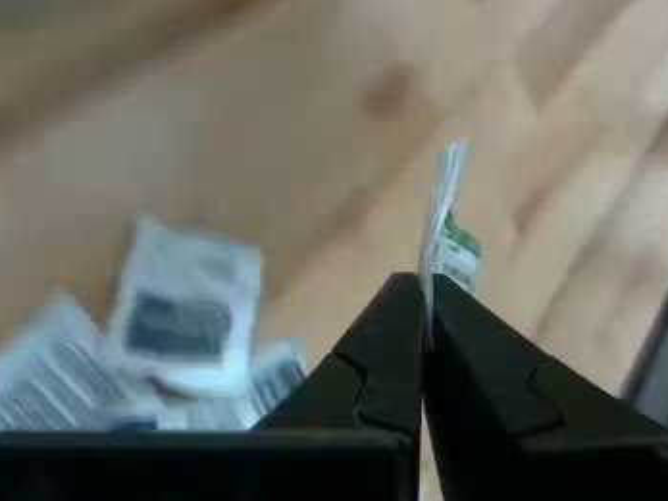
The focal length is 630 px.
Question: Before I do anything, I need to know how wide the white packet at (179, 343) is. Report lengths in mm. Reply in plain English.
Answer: About 51 millimetres across.

